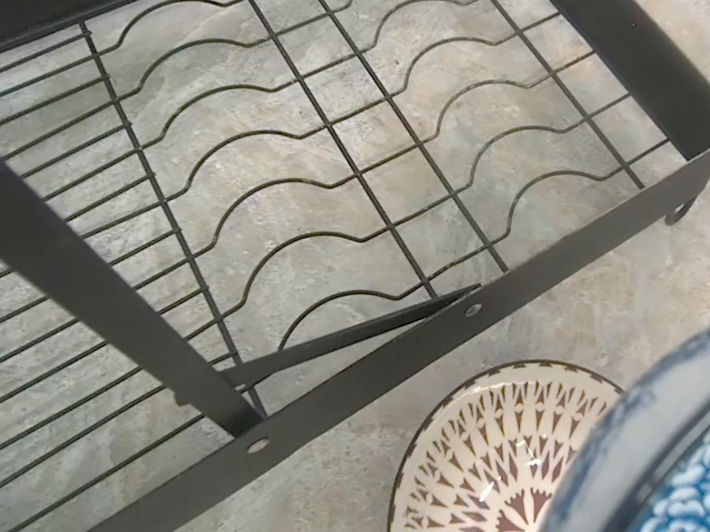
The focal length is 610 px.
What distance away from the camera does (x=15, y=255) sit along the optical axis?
0.432 ft

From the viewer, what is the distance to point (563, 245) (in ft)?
0.84

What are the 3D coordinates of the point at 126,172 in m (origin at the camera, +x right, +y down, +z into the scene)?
(-0.117, -0.049, 0.380)

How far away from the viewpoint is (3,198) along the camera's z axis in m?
0.12

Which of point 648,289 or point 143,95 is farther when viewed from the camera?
point 143,95

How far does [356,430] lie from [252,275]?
0.09 metres

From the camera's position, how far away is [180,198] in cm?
36.7

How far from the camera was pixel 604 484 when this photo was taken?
70 mm

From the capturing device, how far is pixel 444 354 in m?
0.29

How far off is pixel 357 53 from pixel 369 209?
90 millimetres

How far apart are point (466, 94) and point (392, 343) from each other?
0.589 ft

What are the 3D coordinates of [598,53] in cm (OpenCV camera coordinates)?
(14.4, -11.9, 33.6)

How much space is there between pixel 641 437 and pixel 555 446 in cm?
21.3

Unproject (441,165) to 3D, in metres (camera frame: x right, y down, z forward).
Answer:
(0.052, -0.054, 0.350)

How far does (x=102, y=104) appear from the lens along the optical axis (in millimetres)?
379

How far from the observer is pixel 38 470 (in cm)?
32.8

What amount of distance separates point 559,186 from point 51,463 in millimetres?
277

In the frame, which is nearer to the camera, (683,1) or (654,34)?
(654,34)

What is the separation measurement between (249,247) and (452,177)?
0.11 meters

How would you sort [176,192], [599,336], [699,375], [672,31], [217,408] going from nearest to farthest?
[699,375] → [217,408] → [599,336] → [176,192] → [672,31]

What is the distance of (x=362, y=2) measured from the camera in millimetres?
392

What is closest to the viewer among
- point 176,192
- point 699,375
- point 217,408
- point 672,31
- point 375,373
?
point 699,375

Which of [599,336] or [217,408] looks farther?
[599,336]
